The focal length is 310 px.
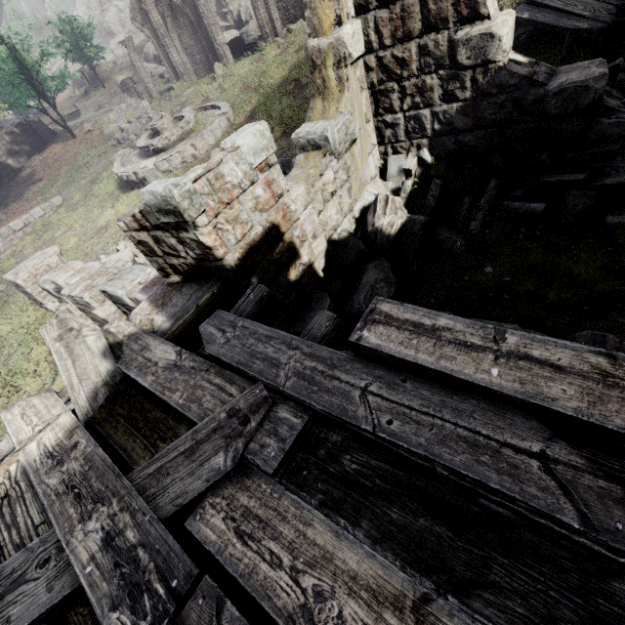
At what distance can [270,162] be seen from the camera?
10.7 feet

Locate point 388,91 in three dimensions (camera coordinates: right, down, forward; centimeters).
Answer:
(129, -378, 534)

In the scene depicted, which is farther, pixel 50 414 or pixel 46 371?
pixel 46 371

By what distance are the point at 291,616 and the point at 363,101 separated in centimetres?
645

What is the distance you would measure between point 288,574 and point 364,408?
29.5 inches

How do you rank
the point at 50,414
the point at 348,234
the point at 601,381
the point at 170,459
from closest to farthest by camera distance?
the point at 601,381 → the point at 170,459 → the point at 50,414 → the point at 348,234

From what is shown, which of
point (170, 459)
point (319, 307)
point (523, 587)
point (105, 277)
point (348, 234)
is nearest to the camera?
point (523, 587)

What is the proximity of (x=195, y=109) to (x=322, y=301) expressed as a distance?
16.8 metres

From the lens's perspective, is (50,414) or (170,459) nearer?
(170,459)

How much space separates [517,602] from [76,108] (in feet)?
181

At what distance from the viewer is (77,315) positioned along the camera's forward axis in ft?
28.3

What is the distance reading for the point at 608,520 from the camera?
1.05 m

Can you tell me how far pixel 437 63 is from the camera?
4785 mm

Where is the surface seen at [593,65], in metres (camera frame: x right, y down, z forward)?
(3.92, -3.44, 4.36)

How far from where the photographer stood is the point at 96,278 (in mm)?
7137

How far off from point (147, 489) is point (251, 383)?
0.76m

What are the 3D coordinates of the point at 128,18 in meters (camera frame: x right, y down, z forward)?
(-39.98, -63.95, 67.88)

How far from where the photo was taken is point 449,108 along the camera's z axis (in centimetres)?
514

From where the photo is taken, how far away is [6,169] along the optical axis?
26203mm

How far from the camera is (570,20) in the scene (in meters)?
6.43

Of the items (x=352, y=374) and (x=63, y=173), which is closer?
(x=352, y=374)

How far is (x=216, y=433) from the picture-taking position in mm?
1756

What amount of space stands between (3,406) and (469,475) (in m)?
11.6
